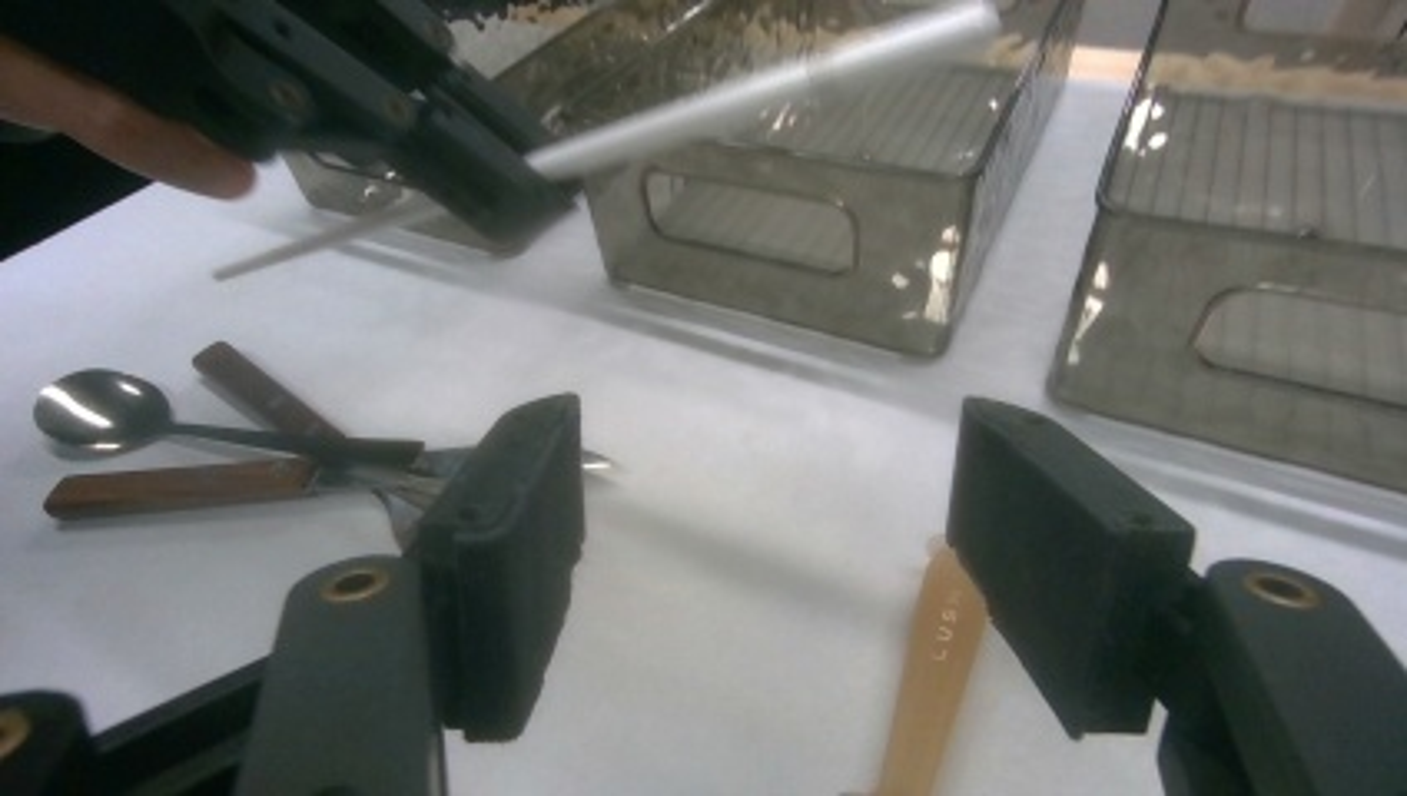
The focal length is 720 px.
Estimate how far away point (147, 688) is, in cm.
21.0
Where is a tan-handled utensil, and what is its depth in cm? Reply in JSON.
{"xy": [937, 661], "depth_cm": 17.4}
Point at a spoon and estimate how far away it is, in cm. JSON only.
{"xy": [97, 409], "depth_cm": 27.8}
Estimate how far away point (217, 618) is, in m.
0.223
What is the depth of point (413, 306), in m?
0.325
